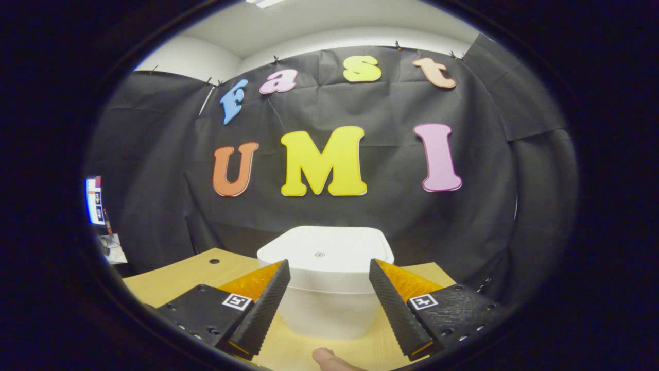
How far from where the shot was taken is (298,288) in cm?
18.7

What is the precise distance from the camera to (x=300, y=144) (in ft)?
2.156

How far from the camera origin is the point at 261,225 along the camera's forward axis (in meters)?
0.680

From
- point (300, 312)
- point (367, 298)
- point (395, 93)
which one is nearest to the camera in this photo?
point (367, 298)

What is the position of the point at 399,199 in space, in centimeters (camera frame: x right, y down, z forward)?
(25.0, 3.2, 56.0)

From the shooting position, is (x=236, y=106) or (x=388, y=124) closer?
(x=388, y=124)

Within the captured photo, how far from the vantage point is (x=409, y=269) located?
0.559 m

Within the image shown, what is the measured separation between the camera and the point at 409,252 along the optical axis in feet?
1.874

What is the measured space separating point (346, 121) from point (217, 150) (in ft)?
2.386

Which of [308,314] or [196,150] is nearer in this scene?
[308,314]

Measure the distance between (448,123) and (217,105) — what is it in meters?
1.354

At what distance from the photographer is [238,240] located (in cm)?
70.6

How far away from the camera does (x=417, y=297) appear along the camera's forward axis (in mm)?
67

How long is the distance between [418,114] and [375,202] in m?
0.454

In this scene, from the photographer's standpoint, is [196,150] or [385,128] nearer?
[385,128]

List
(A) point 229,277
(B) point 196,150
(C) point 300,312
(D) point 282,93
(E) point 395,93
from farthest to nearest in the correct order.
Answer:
(B) point 196,150
(D) point 282,93
(E) point 395,93
(A) point 229,277
(C) point 300,312

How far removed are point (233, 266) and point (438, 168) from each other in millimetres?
970

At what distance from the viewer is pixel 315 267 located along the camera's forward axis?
0.183 metres

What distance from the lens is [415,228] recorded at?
0.549m

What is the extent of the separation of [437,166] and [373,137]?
0.277 metres

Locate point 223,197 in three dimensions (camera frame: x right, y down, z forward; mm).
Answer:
(-559, 34, 722)

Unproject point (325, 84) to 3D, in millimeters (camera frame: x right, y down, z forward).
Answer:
(-29, -613, 660)

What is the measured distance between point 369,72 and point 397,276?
919 millimetres
